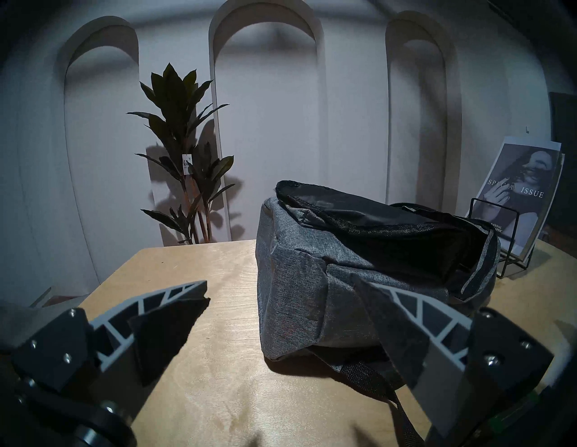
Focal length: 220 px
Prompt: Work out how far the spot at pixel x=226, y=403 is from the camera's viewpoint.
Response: 8.1 in

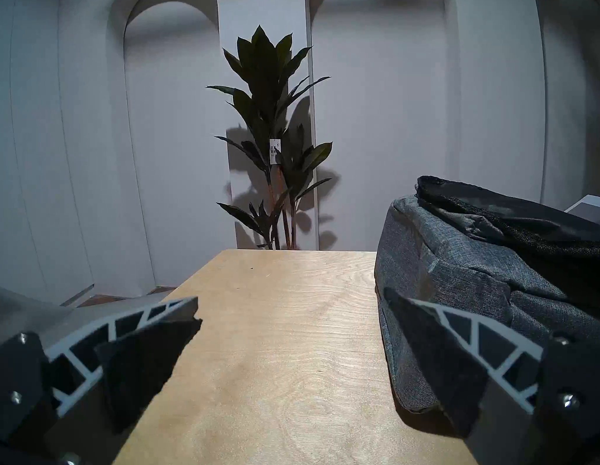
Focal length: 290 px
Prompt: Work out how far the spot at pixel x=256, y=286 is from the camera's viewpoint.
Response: 20.2 in

